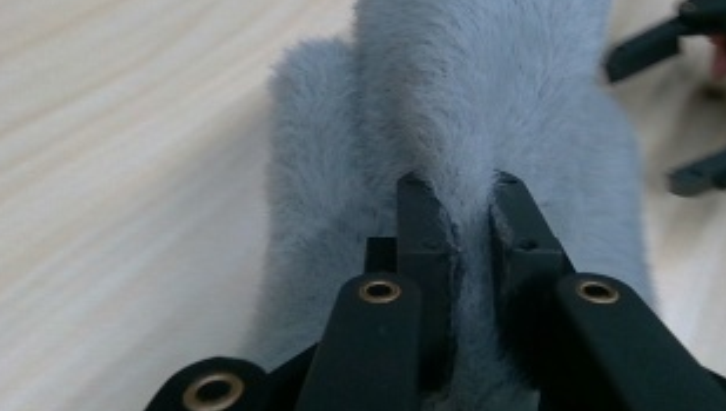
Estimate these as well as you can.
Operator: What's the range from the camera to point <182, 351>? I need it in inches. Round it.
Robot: 7 inches
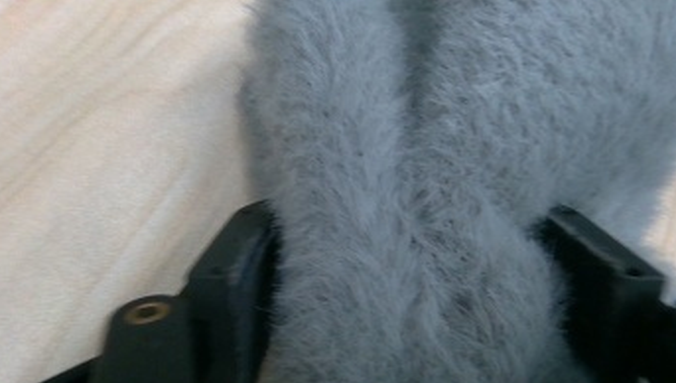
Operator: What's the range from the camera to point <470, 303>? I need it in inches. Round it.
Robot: 3 inches
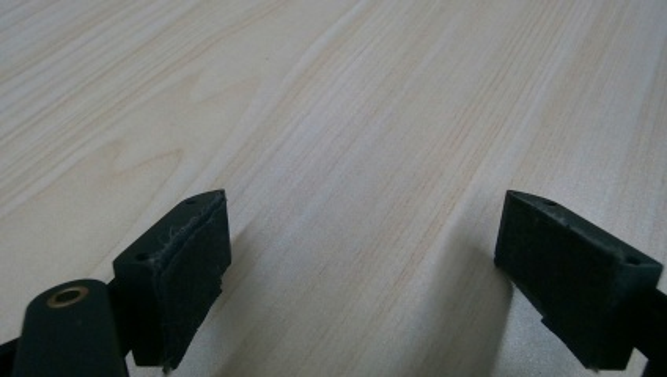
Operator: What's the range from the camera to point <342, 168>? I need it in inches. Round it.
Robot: 5 inches
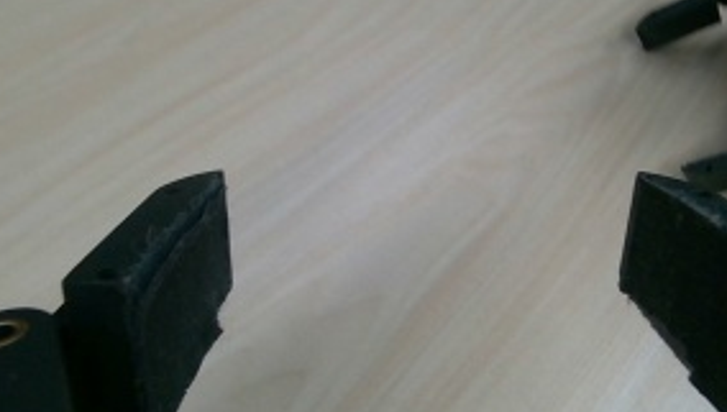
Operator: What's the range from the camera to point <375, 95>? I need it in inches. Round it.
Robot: 11 inches
